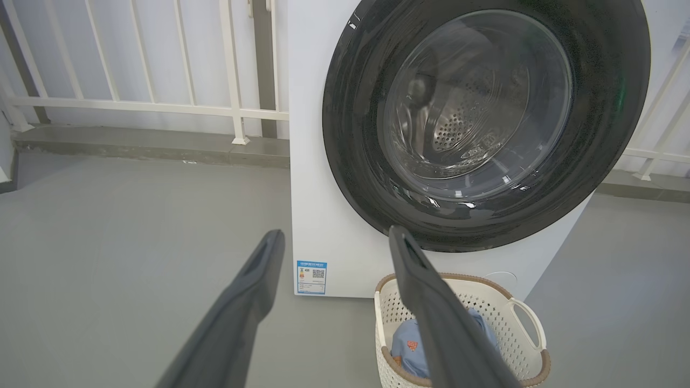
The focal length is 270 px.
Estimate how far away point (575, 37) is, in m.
0.34
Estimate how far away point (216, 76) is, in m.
1.16
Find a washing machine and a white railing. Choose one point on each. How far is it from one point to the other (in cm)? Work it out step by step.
Washing machine: at (468, 100), depth ~ 44.8 cm
White railing: at (92, 104), depth ~ 117.5 cm
Offset across the image ~ 138.2 cm
Depth offset = 117.5 - 44.8 = 72.7 cm
Total distance = sqrt(offset across the image**2 + depth offset**2) = sqrt(138.2**2 + 72.7**2) = 156.2 cm
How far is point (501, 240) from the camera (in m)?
0.49
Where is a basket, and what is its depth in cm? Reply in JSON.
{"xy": [482, 295], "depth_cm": 56.5}
